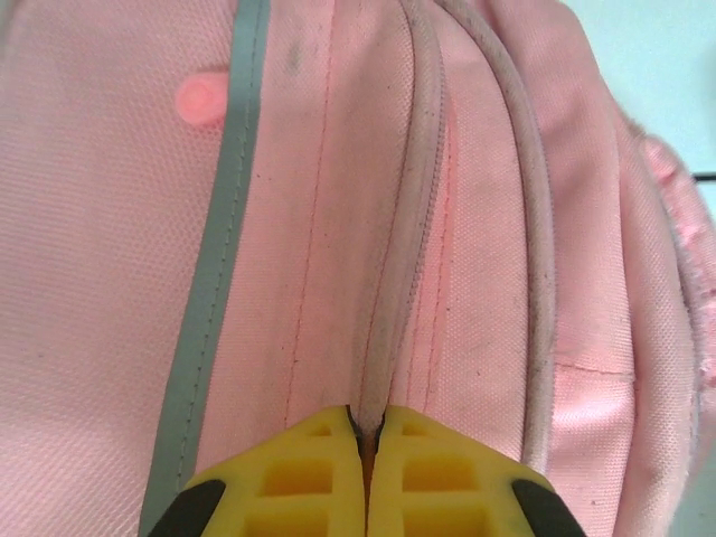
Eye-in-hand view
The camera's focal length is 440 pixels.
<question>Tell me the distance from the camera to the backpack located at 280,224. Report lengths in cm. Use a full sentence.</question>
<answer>The range from the camera to the backpack located at 280,224 is 11.7 cm.</answer>
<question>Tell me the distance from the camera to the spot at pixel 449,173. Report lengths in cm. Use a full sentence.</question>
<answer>The range from the camera to the spot at pixel 449,173 is 11.6 cm.</answer>
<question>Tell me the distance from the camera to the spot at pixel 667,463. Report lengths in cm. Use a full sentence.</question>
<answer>The range from the camera to the spot at pixel 667,463 is 12.1 cm.</answer>
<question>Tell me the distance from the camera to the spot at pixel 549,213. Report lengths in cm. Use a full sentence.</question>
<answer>The range from the camera to the spot at pixel 549,213 is 12.3 cm.</answer>
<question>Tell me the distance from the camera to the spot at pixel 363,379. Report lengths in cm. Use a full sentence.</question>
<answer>The range from the camera to the spot at pixel 363,379 is 9.2 cm.</answer>
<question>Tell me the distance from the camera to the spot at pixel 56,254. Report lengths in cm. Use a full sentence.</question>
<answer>The range from the camera to the spot at pixel 56,254 is 11.2 cm.</answer>
